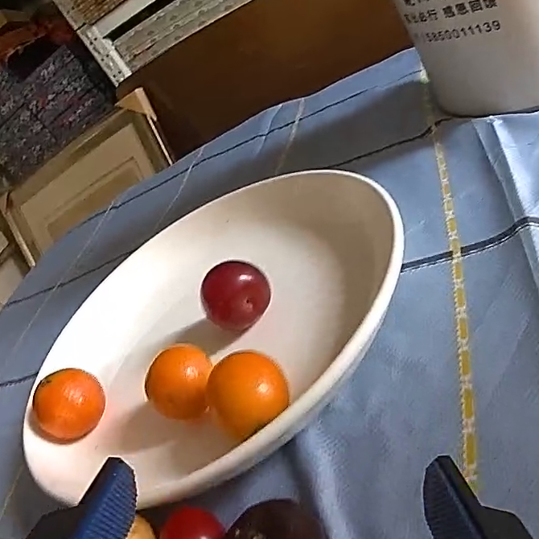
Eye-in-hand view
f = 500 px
Operator: Scanning sideways across the image, starting from which edge, left or right, would the smooth orange at [178, 374] turn up later?
Robot: right
Operator: Suppose a robot must pull the smooth orange at [178, 374], not push it, so it lines up with the image centre. Which side of the smooth orange at [178, 374] should the gripper hold, right or left?
Robot: right
Operator: After turning the picture upside down, would the red fruit at [236, 287] end up nearer the bottom edge than the orange fruit at [244, 385]?
Robot: yes
